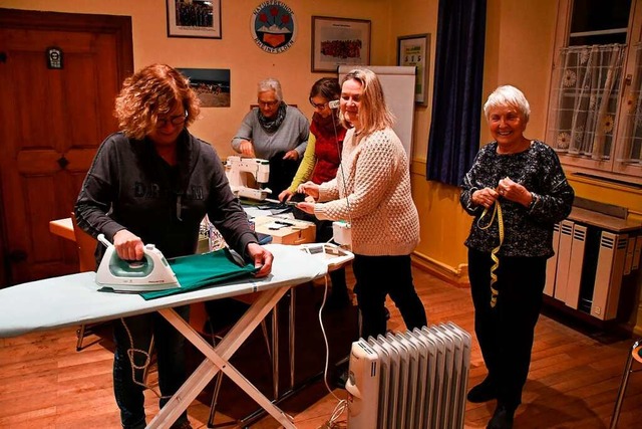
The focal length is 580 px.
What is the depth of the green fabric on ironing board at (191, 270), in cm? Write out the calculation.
Endpoints: (140, 294), (256, 269)
Physical size ≈ 37.8 cm
Size in the image = √((256 − 140)² + (294 − 269)²) = 119 px
Distance from the camera = focal length × physical size ÷ size in the image = 580 × 37.8 ÷ 119 = 184.2 cm
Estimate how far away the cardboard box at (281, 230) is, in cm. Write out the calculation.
Endpoints: (254, 228), (315, 233)
Physical size ≈ 29.7 cm
Size in the image = √((315 − 254)² + (233 − 228)²) = 61 px
Distance from the camera = focal length × physical size ÷ size in the image = 580 × 29.7 ÷ 61 = 282.4 cm
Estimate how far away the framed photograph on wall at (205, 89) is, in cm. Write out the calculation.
Endpoints: (177, 69), (229, 69)
Physical size ≈ 38.9 cm
Size in the image = 229 − 177 = 52 px
Distance from the camera = focal length × physical size ÷ size in the image = 580 × 38.9 ÷ 52 = 433.9 cm
